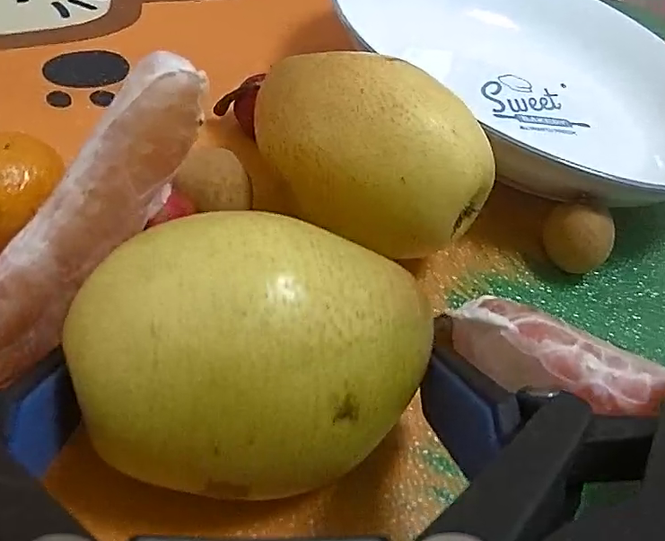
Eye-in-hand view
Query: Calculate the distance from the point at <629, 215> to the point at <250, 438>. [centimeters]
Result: 22
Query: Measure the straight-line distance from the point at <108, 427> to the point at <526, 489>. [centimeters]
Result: 7
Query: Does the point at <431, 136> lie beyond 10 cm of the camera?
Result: yes
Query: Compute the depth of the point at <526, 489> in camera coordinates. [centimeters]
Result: 8
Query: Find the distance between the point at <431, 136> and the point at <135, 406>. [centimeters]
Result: 11
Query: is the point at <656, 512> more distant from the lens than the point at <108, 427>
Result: no
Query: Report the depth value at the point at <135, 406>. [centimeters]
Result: 11
